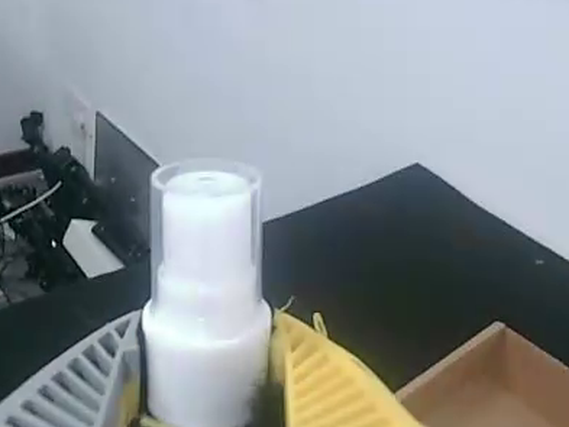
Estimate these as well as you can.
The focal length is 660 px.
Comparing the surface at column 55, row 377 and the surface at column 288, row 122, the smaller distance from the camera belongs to the surface at column 55, row 377.
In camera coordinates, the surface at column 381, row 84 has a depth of 0.850 m.
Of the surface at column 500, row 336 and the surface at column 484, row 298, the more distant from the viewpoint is the surface at column 484, row 298.
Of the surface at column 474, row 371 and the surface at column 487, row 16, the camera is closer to the surface at column 474, row 371.
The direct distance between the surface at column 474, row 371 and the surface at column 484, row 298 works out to 0.129 m.
